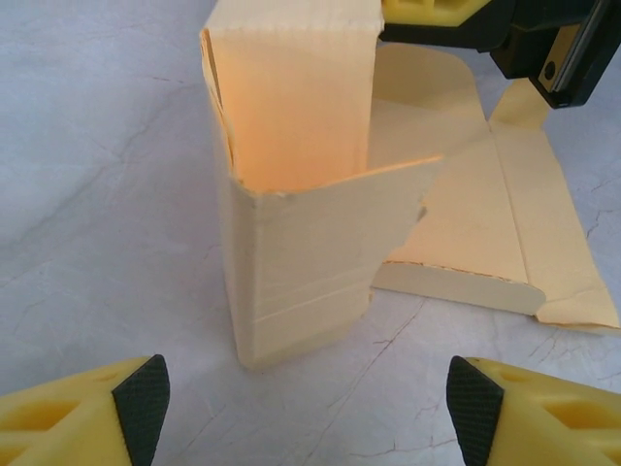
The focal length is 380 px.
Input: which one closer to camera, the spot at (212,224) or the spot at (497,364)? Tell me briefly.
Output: The spot at (497,364), by the look of it.
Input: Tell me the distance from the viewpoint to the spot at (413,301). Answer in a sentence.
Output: Its depth is about 170 mm.
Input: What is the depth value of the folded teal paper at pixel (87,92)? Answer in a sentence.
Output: This photo doesn't show any folded teal paper.
